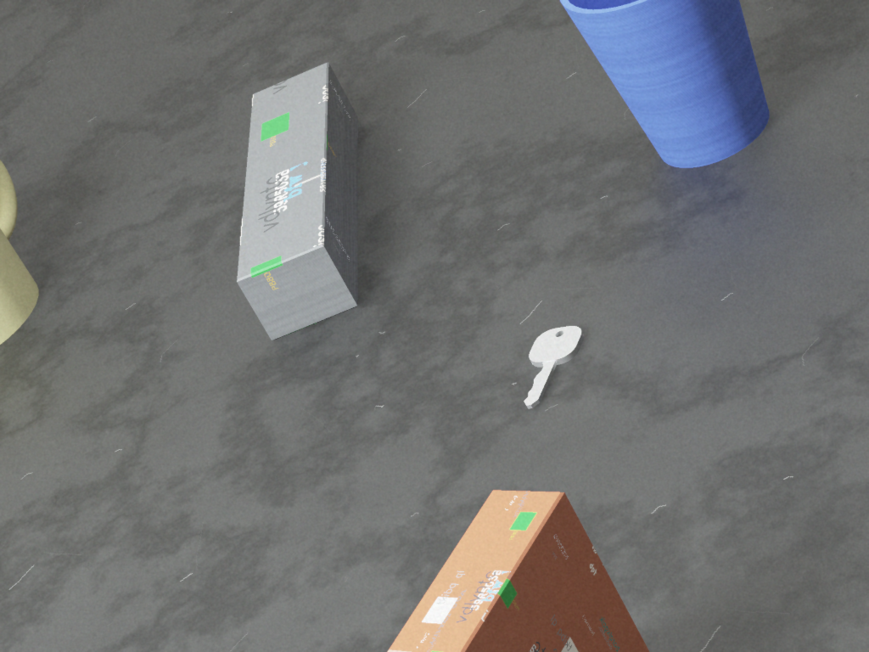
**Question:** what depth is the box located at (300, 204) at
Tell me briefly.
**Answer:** Maybe 1100 mm.

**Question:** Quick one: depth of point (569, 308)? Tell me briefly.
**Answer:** Depth: 998 mm.

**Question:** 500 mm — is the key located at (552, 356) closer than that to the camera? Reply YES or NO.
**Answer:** NO

